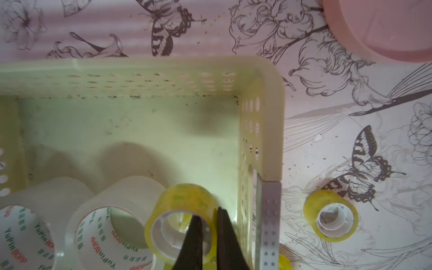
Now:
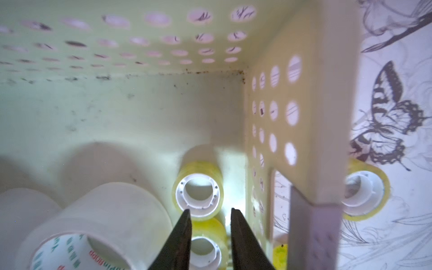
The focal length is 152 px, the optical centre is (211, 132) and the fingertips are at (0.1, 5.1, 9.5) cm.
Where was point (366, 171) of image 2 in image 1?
[341, 204]
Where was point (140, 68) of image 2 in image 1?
[162, 92]
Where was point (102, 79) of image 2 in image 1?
[134, 98]
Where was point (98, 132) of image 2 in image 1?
[127, 135]
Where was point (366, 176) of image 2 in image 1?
[342, 208]
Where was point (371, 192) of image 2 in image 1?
[344, 221]
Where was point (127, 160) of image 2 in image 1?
[147, 158]
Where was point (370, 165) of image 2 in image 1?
[346, 200]
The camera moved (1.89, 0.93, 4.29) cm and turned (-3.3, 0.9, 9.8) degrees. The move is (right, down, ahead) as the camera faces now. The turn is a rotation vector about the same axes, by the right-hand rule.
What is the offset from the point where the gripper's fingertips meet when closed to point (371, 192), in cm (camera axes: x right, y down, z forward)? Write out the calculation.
Match in image 1: (344, 221)
Lens distortion: small
Corrected for the turn = (344, 221) rotated by (3.3, -0.9, -9.8) degrees = (348, 186)
Shift in x = 348 − 371 = -23 px
Pixels from centre = 348 − 211 = 137 px
Depth = (focal length × move right − pixels from centre × move ahead) ÷ shift = (152 × 1.89 − 137 × 4.29) ÷ (-23) = (287.28 − 587.73) ÷ (-23) = -300.45 ÷ (-23) = 13.1 cm
Right of the camera ≈ 13.8 cm
Down from the camera ≈ 4.8 cm
Offset = (right, down, depth) − fingertips = (13.8, 4.8, 13.1) − (0.1, 5.1, 9.5) = (13.7, -0.3, 3.6) cm
Between the fingers? no
